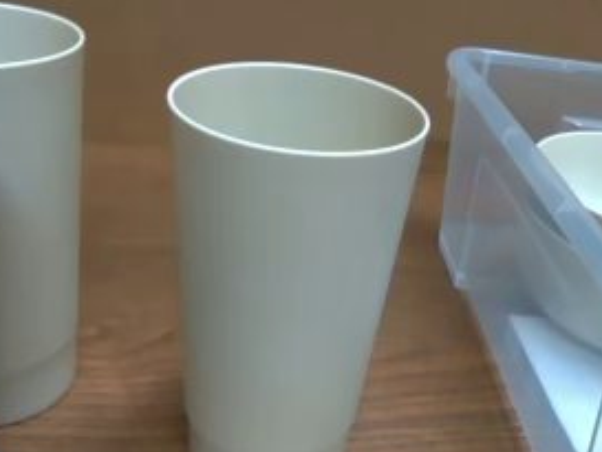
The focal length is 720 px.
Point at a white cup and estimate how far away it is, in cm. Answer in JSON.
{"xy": [292, 367], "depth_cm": 25.6}
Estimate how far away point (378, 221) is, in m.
0.234
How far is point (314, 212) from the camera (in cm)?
22.0
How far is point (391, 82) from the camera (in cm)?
59.6
